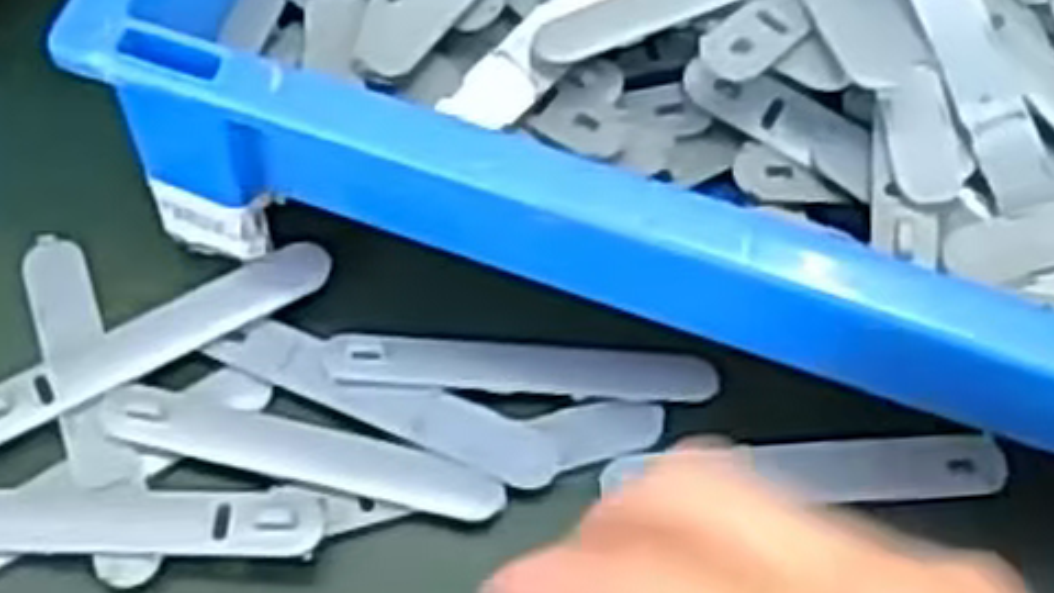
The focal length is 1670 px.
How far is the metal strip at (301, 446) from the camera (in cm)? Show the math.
Endpoints: (99, 405), (507, 502)
Physical size ≈ 9.8 cm
Apparent size = √((507 − 99)² + (502 − 405)²) = 419 px
Depth = focal length × physical size ÷ apparent size = 1670 × 9.8 ÷ 419 = 39.1 cm
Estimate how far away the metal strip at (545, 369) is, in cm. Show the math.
Endpoints: (326, 356), (719, 384)
Physical size ≈ 9.6 cm
Apparent size = √((719 − 326)² + (384 − 356)²) = 394 px
Depth = focal length × physical size ÷ apparent size = 1670 × 9.6 ÷ 394 = 40.7 cm
